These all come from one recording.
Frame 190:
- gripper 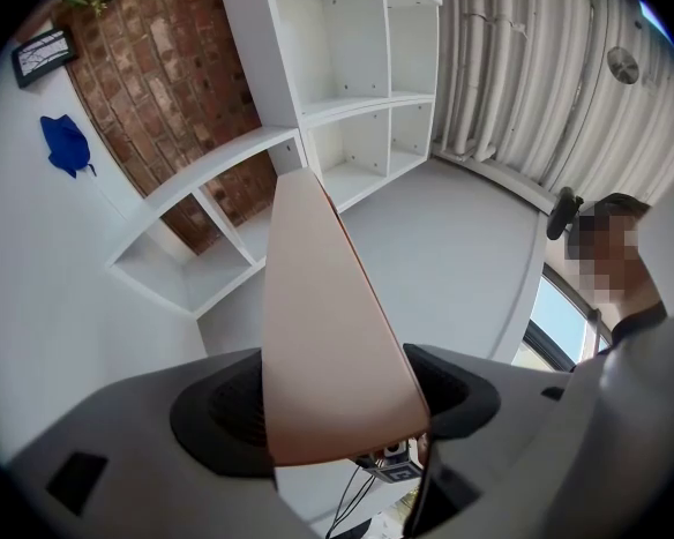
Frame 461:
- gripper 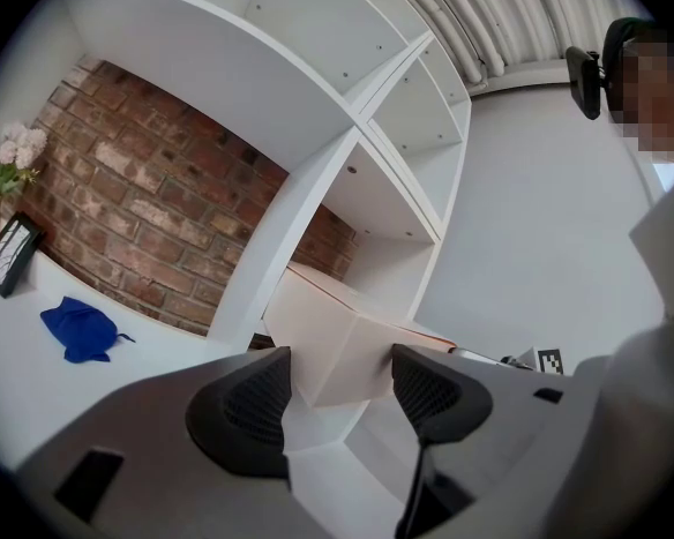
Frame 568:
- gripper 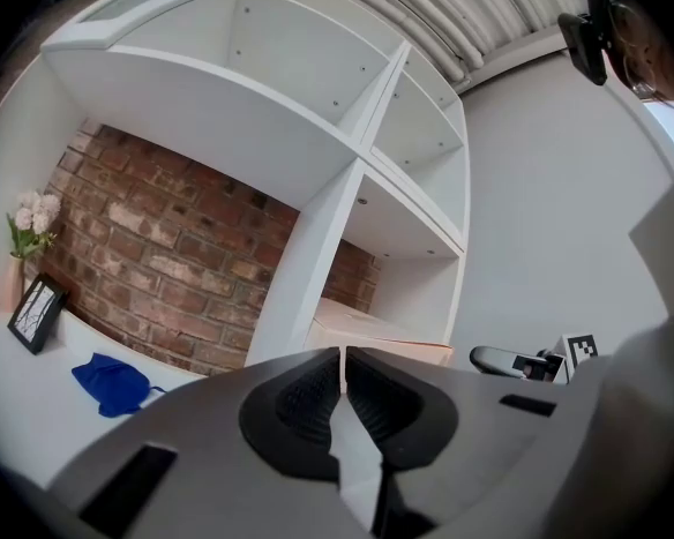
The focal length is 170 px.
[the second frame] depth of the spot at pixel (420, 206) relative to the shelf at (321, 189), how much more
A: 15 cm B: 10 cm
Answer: B
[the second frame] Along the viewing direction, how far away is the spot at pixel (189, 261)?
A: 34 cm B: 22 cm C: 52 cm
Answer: A
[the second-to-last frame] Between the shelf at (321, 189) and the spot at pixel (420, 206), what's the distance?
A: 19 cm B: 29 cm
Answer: A
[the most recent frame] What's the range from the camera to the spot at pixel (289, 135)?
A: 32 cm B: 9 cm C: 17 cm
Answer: C
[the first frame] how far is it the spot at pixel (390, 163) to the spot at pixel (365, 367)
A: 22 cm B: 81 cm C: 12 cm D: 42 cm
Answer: B
